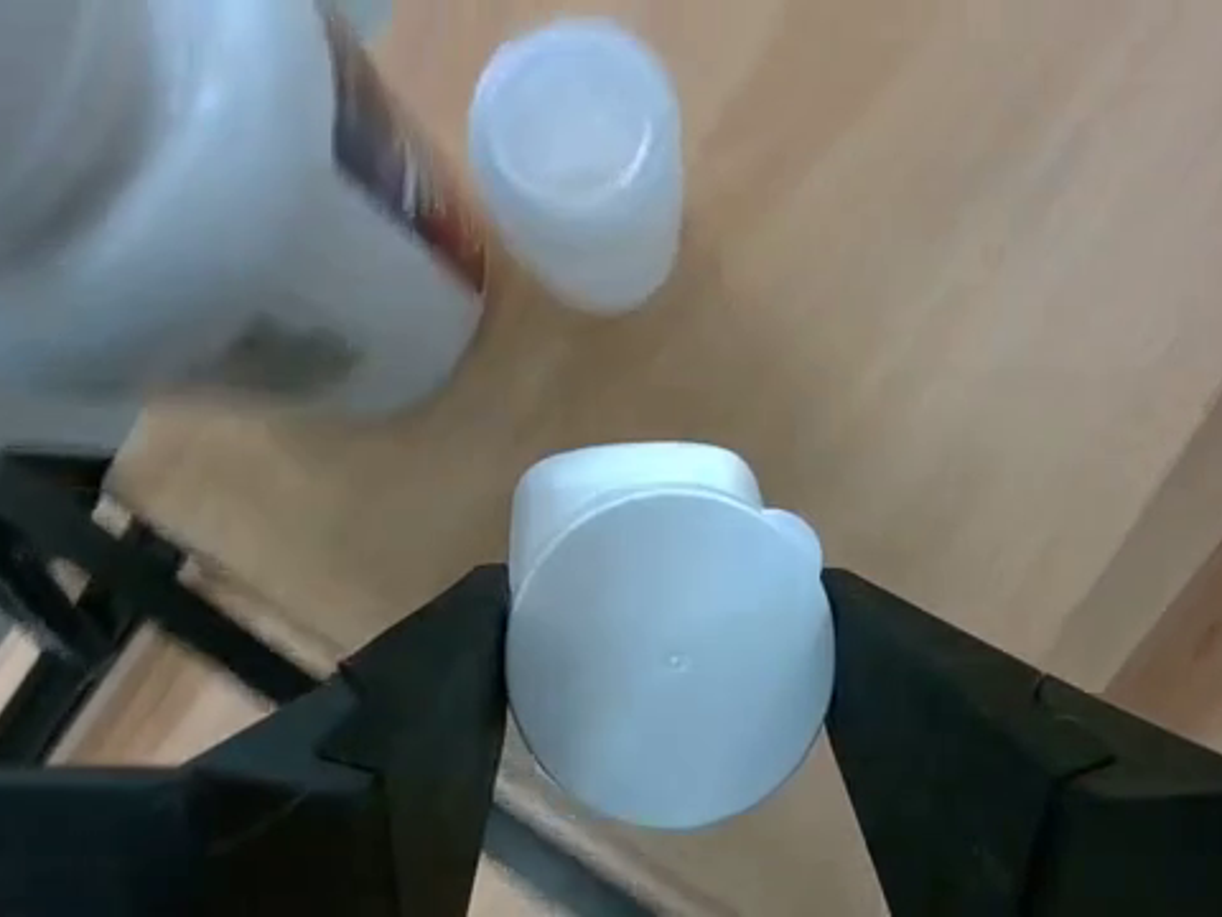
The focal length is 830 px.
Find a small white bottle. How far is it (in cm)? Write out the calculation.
Position in the image: (576, 110)
Opposite edges: (472, 166), (681, 166)
Apparent span = 681 − 472 = 209 px
Physical span ≈ 3.1 cm
Distance from the camera = focal length × physical span / apparent span = 830 × 3.1 / 209 = 12.3 cm
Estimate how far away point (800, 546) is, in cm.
9.4
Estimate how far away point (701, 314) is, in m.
0.184
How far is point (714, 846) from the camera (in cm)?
20.1
